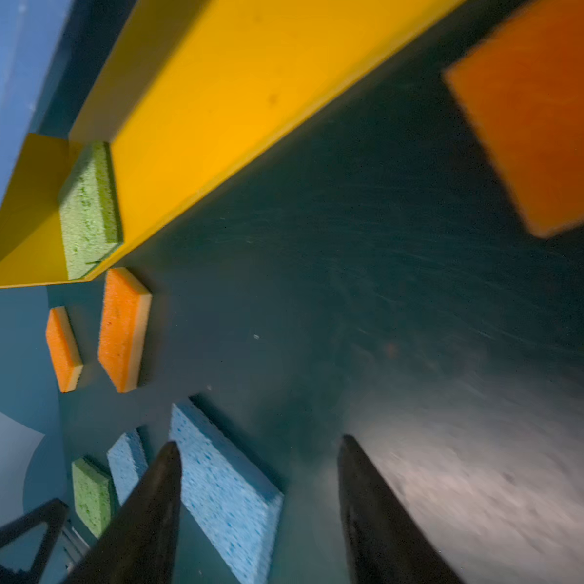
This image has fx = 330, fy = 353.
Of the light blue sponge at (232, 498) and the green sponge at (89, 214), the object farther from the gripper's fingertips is the green sponge.
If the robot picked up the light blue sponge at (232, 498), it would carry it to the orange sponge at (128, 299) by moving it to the left in the frame.
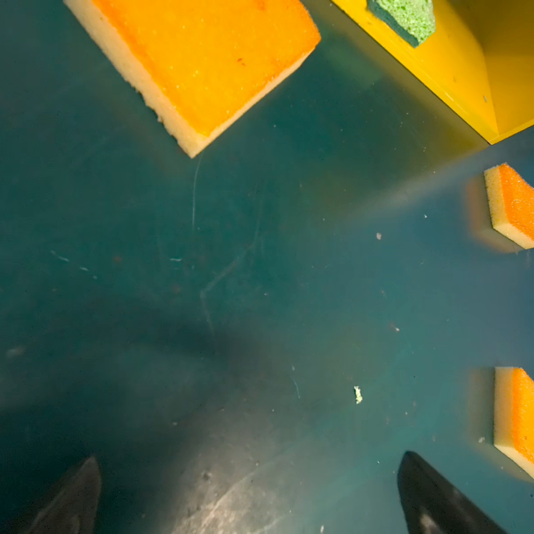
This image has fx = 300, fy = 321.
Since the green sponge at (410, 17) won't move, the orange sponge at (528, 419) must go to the left in the image to meet it.
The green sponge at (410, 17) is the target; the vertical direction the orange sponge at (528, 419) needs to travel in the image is up.
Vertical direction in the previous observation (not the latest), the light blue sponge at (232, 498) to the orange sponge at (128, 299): up.
